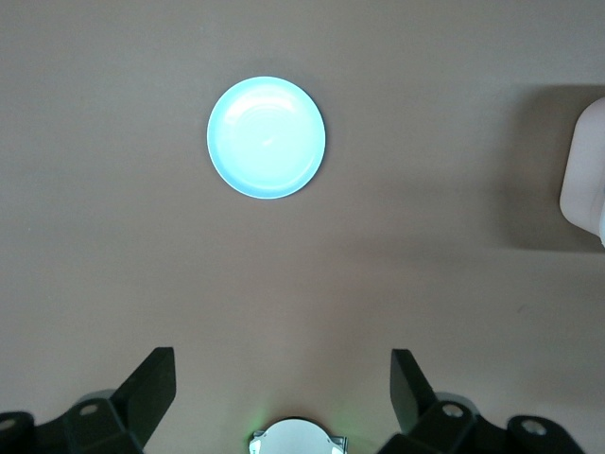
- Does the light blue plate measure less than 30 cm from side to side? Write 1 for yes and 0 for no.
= 1
